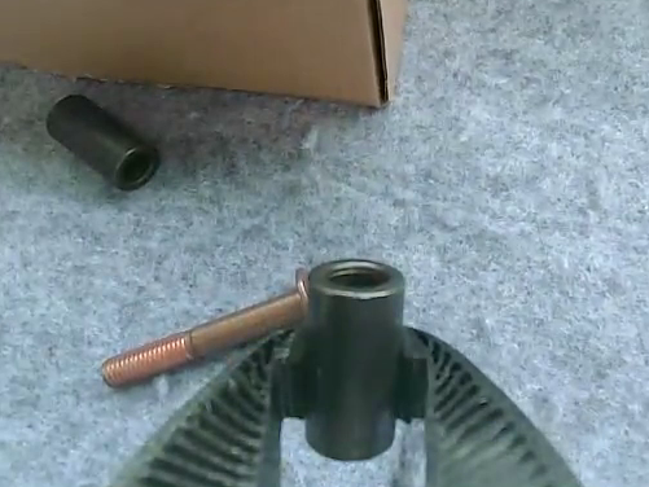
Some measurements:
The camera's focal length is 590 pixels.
Query: What's the loose black sleeve at (x=105, y=144)'s width? Answer in cm. Roughly is fine. Reply in plain English.
Result: Width-wise, the loose black sleeve at (x=105, y=144) comes in at 2 cm.
Query: Depth-wise, which is further back, the loose black sleeve at (x=105, y=144) or the short black cylindrical metal sleeve at (x=350, y=312)? Reply in plain English.
Result: Of the loose black sleeve at (x=105, y=144) and the short black cylindrical metal sleeve at (x=350, y=312), the one with the larger depth is the loose black sleeve.
Query: What's the length of the vector from the short black cylindrical metal sleeve at (x=350, y=312) to the loose black sleeve at (x=105, y=144)? Answer in cm. Roughly is fine. Reply in plain English.
Result: The straight-line distance between the short black cylindrical metal sleeve at (x=350, y=312) and the loose black sleeve at (x=105, y=144) is 13 cm.
Query: the depth at the brown cardboard box? Answer in cm. Roughly is fine. Reply in plain English.
Result: The brown cardboard box sits 17 cm from the camera.
